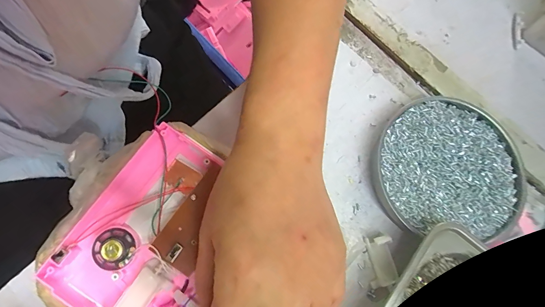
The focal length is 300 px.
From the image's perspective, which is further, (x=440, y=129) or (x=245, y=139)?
(x=440, y=129)

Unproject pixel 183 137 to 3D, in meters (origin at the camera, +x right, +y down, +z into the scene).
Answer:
(-0.068, -0.012, 0.227)

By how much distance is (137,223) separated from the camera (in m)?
0.223

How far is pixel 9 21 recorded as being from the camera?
15.4 cm

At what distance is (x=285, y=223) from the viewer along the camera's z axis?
149mm

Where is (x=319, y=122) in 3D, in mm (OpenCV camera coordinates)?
(29, -20, 188)

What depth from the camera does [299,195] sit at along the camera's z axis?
0.533 ft

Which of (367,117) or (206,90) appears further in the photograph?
(206,90)

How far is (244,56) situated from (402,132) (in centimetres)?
53.6

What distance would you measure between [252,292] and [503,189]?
0.840 ft

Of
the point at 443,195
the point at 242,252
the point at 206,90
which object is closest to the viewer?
the point at 242,252

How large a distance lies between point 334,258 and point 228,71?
1.560ft

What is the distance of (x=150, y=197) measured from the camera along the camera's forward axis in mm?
227

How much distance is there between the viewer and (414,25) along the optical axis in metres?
0.319

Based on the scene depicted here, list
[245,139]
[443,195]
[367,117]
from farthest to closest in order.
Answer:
[367,117] → [443,195] → [245,139]

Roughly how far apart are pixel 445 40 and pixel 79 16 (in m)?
0.336

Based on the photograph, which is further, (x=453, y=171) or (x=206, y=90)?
(x=206, y=90)

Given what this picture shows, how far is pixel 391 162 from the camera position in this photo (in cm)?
27.3

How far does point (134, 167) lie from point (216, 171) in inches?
2.43

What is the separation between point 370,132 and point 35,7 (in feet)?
0.877

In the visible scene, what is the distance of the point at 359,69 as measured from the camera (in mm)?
312

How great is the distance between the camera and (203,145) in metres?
0.232

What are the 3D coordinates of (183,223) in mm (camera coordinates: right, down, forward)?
(-64, 50, 215)
